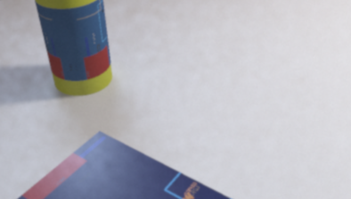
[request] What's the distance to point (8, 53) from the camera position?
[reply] Point (8, 53) sits about 39.1 cm away.
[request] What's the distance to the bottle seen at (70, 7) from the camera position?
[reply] The bottle seen at (70, 7) sits about 29.0 cm away.
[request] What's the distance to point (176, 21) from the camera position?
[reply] Point (176, 21) sits about 43.8 cm away.
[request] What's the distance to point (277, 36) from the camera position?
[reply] Point (277, 36) sits about 41.2 cm away.
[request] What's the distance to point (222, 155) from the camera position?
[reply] Point (222, 155) sits about 28.5 cm away.
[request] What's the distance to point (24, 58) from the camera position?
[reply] Point (24, 58) sits about 38.3 cm away.
